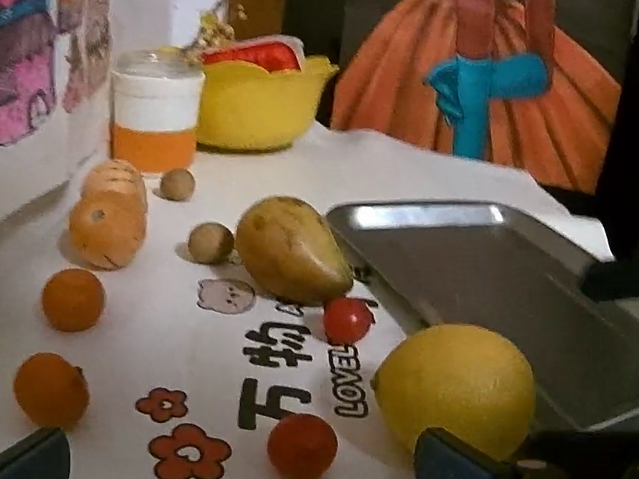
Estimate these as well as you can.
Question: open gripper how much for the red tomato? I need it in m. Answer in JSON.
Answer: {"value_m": 0.025}

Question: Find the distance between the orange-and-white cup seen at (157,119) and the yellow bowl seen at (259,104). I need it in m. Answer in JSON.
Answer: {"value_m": 0.117}

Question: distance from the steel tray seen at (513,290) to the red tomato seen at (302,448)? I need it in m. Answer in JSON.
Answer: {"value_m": 0.239}

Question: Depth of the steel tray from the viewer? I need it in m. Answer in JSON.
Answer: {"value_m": 0.343}

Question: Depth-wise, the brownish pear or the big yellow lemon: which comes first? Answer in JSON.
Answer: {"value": "big yellow lemon"}

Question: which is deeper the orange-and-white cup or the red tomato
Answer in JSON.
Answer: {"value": "orange-and-white cup"}

